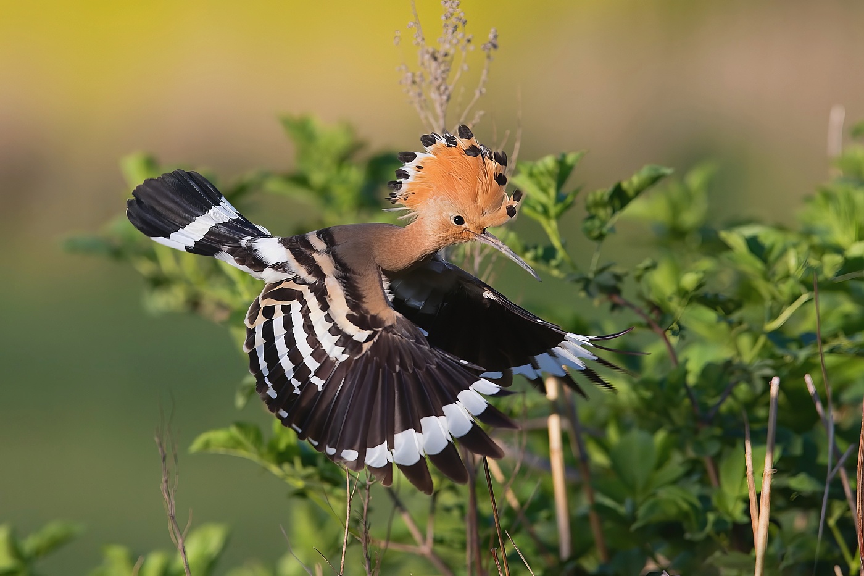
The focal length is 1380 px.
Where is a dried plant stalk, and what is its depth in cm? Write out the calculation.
Pixel: (557, 470)
Endpoints: (550, 376), (566, 558)
Apparent size = √((566 - 550)² + (558 - 376)²) = 183 px
Real size ≈ 13.3 cm
Depth = focal length · real size / apparent size = 1380 · 13.3 / 183 = 100.3 cm
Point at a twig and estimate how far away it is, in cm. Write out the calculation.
Pixel: (766, 482)
Endpoints: (758, 575), (775, 376)
Apparent size = √((775 - 758)² + (575 - 376)²) = 200 px
Real size ≈ 12.2 cm
Depth = focal length · real size / apparent size = 1380 · 12.2 / 200 = 84.2 cm
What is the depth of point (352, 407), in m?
0.886
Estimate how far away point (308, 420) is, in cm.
89.8
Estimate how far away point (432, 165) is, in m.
0.963
